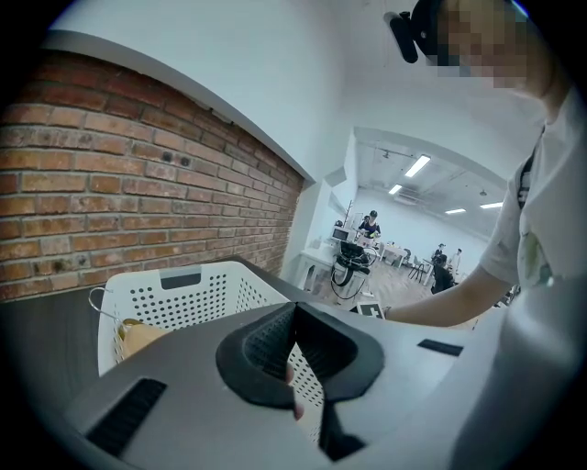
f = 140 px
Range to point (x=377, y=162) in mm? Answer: 3391
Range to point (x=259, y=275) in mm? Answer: 679
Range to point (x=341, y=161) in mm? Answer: 1214
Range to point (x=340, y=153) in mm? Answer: 1212
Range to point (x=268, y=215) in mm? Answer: 1018
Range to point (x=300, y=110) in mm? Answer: 701
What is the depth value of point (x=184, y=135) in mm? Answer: 368
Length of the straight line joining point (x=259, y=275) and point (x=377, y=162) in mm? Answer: 4391
